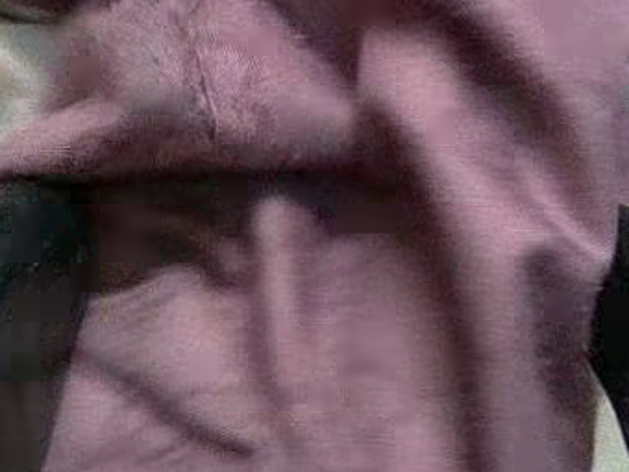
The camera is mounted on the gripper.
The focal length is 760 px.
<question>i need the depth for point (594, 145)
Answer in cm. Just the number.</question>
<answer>8.2</answer>
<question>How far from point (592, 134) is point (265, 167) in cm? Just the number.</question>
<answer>3.8</answer>
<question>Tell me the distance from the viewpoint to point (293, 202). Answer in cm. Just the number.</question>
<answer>9.4</answer>
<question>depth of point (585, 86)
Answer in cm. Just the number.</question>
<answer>8.3</answer>
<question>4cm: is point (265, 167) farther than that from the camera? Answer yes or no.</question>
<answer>yes</answer>
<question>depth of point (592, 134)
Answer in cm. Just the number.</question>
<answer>8.2</answer>
